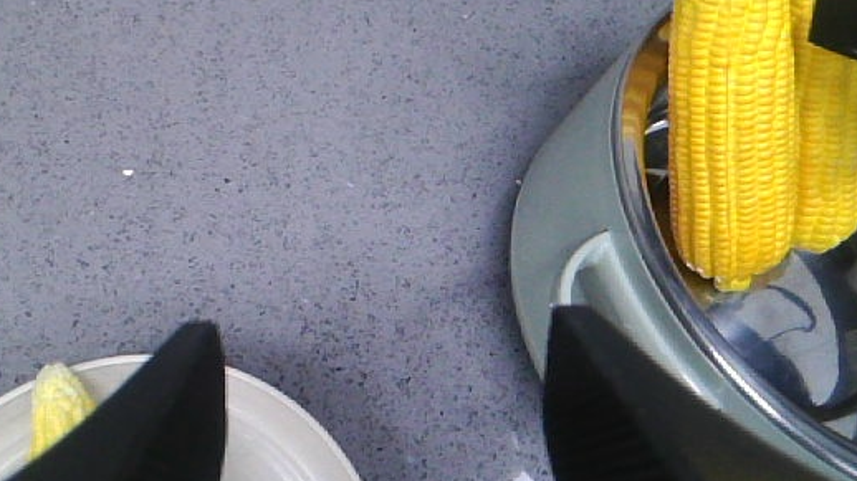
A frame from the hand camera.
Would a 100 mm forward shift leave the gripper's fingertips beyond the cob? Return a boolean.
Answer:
False
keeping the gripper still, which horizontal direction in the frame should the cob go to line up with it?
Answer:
left
